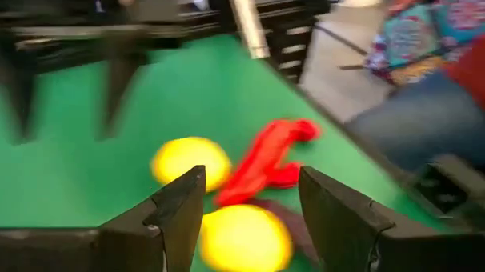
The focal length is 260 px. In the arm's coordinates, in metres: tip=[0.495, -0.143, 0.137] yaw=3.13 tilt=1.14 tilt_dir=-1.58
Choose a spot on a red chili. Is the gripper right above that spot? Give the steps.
Red chili: at (269, 154)
Where the gripper would land: (245, 257)
Gap right in the picture ≈ 0.028 m
Gap up in the picture ≈ 0.099 m
Picture right, in the arm's axes = (cos(yaw), sin(yaw)) = (cos(3.13), sin(3.13)) = (-1.000, 0.012)
Picture up, in the arm's axes = (-sin(yaw), cos(yaw)) = (-0.012, -1.000)
Move = gap right × picture right + gap up × picture up = 0.028 × (-1.000, 0.012) + 0.099 × (-0.012, -1.000) = (-0.029, -0.099) m
New position = tip + move = (0.495, -0.143) + (-0.029, -0.099) = (0.466, -0.242) m
Length of the move = √((-0.029)² + (-0.099)²) = 0.103 m
Lined up (within 0.02 m)? 0.103 ≥ 0.02, so no
